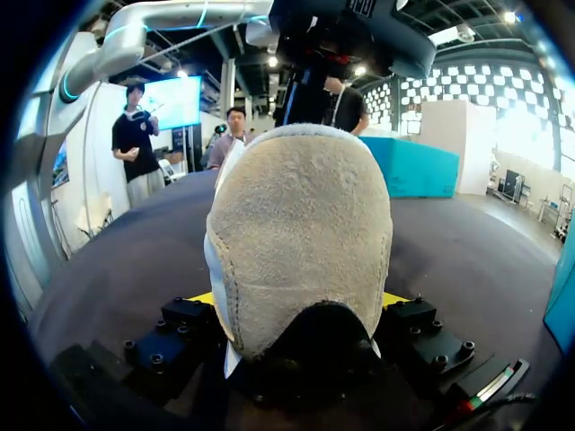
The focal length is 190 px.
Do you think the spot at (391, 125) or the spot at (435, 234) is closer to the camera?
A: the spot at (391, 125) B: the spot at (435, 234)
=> B
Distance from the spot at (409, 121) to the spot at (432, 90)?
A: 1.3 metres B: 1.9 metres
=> A
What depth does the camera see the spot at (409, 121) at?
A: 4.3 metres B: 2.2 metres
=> A
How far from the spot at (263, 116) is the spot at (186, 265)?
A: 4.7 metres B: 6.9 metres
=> B
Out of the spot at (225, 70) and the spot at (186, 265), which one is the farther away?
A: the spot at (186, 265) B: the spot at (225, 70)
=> B
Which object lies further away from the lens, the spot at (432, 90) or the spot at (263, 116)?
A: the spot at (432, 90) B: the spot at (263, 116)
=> B
